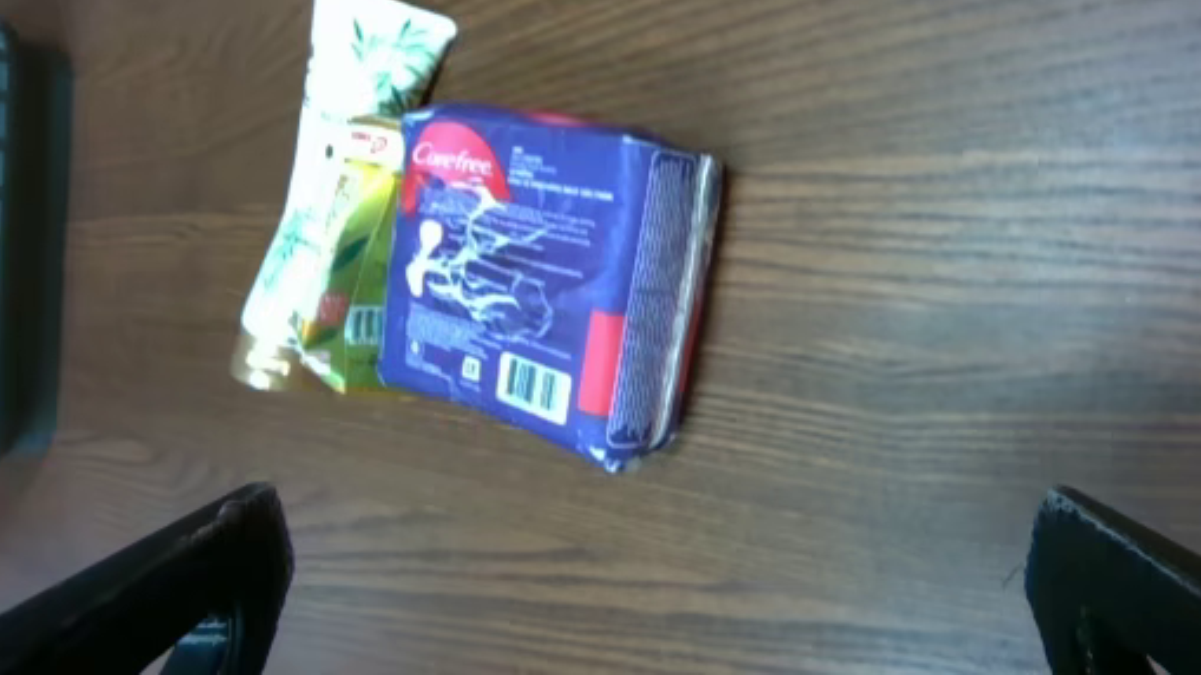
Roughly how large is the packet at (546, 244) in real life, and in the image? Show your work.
Actual size ≈ 11.8 cm
Endpoints: (514, 424), (569, 118)
Size in the image = √((569 - 514)² + (424 - 118)²) = 311 px
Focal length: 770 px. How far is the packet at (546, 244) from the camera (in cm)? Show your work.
Distance = focal length · actual size / size in the image = 770 · 11.8 / 311 = 29.2 cm
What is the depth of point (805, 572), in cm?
28.7
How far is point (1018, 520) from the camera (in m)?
0.251
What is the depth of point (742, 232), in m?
0.306
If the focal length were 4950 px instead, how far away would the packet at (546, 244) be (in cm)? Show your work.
Distance = focal length · actual size / size in the image = 4950 · 11.8 / 311 = 187.8 cm
